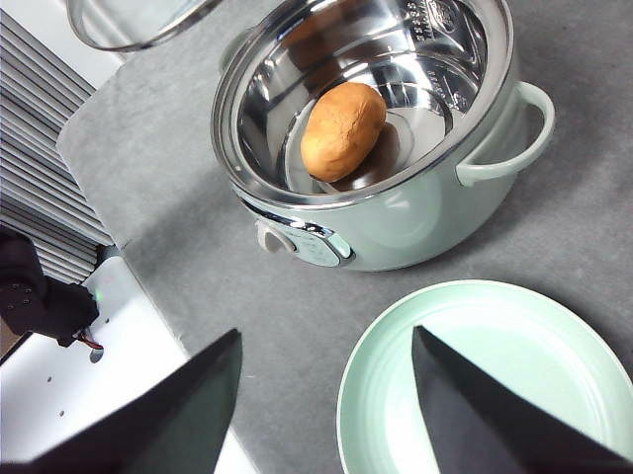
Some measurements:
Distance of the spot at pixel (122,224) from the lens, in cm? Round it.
58 cm

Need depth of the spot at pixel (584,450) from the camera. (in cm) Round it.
7 cm

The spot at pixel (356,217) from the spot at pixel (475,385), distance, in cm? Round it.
22 cm

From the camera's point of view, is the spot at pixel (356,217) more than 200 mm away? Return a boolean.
True

